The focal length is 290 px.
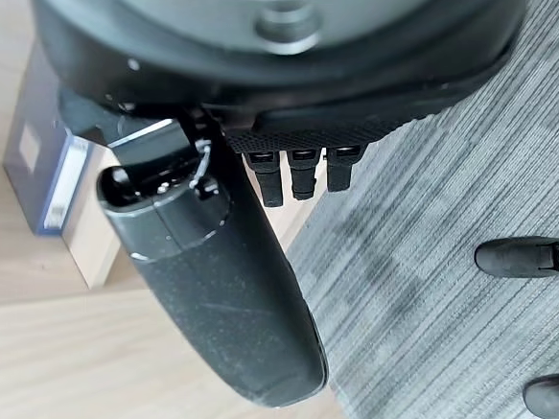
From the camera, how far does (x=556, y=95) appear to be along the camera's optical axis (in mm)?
531

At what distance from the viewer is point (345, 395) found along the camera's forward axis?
2.074ft

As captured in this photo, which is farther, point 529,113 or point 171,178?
point 529,113

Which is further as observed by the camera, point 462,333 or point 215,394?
point 462,333

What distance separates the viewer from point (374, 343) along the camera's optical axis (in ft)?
2.145

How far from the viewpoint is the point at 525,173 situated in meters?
0.543

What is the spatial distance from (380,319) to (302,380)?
63.7cm

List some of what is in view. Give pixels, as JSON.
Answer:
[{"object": "blue folder", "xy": [37, 146]}]

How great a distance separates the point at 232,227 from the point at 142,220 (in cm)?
1.8

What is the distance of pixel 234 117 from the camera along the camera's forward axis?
2.41 inches

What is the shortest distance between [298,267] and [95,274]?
48.7 centimetres

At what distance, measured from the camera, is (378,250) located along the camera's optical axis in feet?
2.193

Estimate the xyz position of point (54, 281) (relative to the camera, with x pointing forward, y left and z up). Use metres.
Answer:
(0.372, 0.298, -0.095)

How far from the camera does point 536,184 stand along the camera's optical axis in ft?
1.753

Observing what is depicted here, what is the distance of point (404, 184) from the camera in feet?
2.146

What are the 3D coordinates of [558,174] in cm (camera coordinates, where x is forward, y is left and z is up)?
(51.9, -48.5, 6.1)

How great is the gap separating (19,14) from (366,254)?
765 mm

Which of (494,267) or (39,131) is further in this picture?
(494,267)
